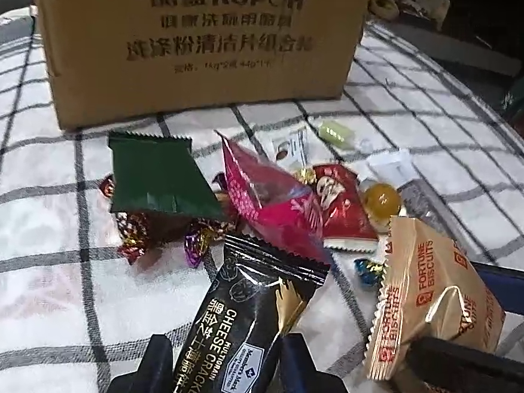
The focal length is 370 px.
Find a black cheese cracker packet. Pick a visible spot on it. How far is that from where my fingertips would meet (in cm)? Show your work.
Where the fingertips would meet: at (224, 347), depth ~ 13.1 cm
Black cheese cracker packet: at (224, 369), depth ~ 11.4 cm
Ahead = object depth - fingertip depth = 11.4 - 13.1 = -1.7 cm
Right of the fingertips ~ 0.0 cm
Down from the fingertips ~ 0.3 cm
Straight-line distance = sqrt(ahead**2 + right**2 + down**2) = sqrt((-1.7)**2 + 0.0**2 + 0.3**2) = 1.7 cm
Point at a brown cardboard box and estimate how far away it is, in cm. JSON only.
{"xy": [164, 8], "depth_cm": 18.2}
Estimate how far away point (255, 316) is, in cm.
12.4
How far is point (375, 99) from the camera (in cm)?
30.6
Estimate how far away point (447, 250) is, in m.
0.120
